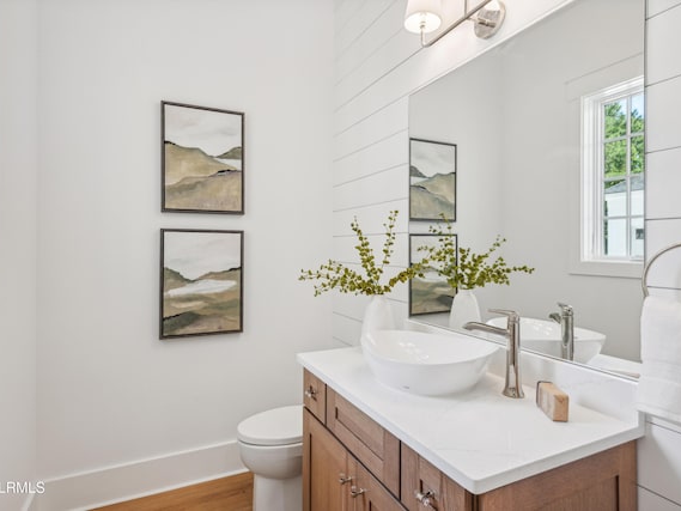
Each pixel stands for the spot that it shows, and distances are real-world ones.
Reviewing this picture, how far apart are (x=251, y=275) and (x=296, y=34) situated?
1449 mm

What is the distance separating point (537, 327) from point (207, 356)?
1.66 metres

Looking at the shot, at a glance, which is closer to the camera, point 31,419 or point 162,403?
point 31,419

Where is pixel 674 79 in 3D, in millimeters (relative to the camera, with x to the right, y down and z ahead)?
(773, -408, 974)

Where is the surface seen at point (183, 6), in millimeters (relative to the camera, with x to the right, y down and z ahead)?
(-823, -1305, 2152)

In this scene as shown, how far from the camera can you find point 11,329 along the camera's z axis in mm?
1539

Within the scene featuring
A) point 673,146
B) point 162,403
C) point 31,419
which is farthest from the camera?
point 162,403

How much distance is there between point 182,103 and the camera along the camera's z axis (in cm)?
215

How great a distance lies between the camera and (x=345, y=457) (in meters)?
1.31

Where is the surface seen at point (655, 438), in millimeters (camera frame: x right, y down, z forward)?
(750, 436, 1001)

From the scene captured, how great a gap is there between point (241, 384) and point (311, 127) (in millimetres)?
1557

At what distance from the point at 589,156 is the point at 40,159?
7.22 feet

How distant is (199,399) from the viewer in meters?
2.22

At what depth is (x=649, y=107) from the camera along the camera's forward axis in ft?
3.36

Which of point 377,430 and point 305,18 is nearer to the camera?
point 377,430

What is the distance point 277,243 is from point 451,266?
43.4 inches

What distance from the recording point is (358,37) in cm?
226

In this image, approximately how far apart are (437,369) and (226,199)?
1.55 m

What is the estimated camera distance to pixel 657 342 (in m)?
0.90

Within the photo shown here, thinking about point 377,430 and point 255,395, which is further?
point 255,395

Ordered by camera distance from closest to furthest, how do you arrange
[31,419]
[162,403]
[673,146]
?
1. [673,146]
2. [31,419]
3. [162,403]

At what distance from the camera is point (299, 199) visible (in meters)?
2.46

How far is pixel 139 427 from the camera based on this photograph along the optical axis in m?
2.10
